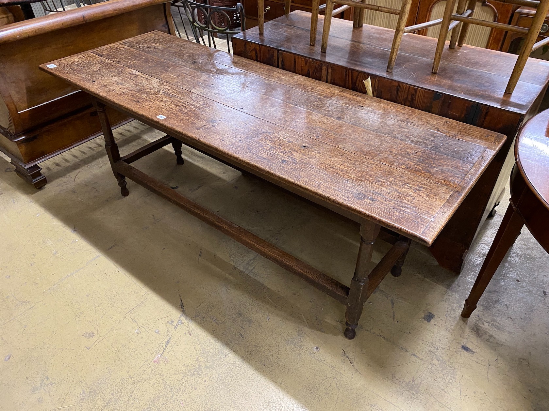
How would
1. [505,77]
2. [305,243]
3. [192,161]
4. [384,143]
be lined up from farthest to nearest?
1. [192,161]
2. [305,243]
3. [505,77]
4. [384,143]

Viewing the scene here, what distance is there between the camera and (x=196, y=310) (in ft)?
6.03

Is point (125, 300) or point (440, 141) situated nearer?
point (440, 141)

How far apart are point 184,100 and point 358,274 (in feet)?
3.53

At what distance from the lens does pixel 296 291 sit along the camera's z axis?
1.93 metres

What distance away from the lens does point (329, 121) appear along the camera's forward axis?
1.62 m

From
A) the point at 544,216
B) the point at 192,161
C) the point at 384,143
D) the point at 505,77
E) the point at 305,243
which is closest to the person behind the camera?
the point at 544,216

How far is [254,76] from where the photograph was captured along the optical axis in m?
1.99

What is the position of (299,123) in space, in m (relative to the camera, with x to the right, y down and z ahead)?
(0.10, -0.34, 1.61)

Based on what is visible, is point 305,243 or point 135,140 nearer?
point 305,243

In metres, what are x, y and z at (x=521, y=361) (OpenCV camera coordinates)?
(1.02, 0.65, 1.63)

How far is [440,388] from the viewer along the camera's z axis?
1544mm

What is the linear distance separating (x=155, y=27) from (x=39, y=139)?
1.15 meters

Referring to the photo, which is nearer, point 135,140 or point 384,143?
point 384,143

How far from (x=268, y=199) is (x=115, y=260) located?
0.96m

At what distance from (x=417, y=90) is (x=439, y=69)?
26cm

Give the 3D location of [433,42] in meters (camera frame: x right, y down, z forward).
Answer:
(0.88, -0.90, 2.17)

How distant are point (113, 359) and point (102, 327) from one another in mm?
182

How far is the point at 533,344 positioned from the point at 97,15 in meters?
2.89

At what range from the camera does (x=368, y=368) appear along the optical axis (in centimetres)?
162

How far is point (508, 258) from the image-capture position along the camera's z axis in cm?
208

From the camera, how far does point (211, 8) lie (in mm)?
2223

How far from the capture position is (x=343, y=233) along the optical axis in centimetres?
224
